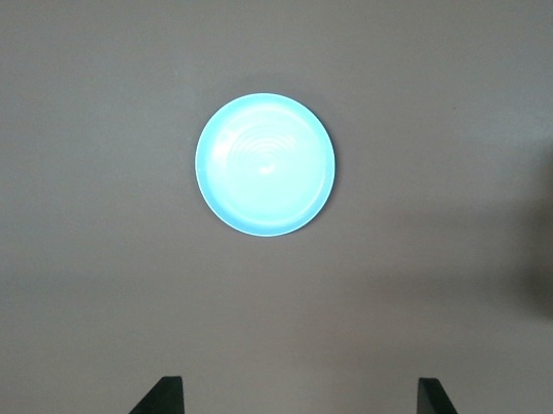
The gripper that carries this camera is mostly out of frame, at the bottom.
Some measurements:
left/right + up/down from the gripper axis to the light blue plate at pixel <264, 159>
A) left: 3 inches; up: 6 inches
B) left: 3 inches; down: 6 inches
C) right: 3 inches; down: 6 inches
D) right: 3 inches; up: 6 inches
A
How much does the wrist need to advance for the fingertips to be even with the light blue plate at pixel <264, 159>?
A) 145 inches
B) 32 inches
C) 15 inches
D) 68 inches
C
